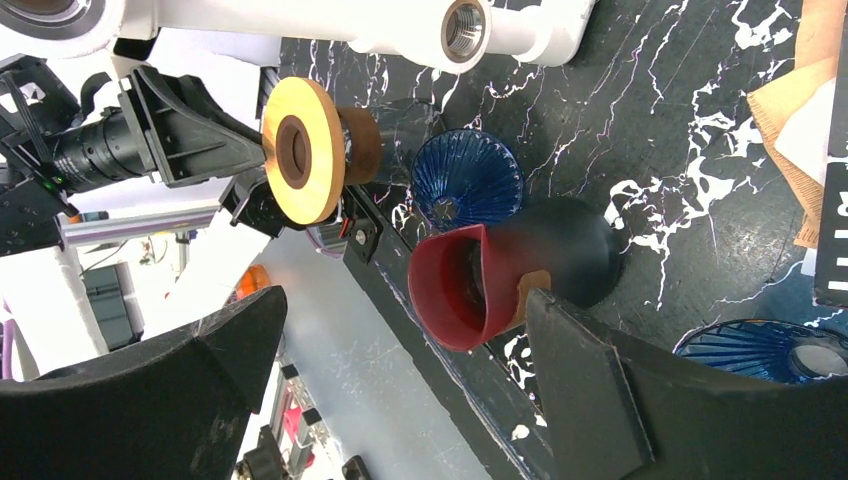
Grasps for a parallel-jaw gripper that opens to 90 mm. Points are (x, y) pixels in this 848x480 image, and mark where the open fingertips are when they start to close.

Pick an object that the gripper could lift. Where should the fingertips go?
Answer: [[460, 214], [507, 349]]

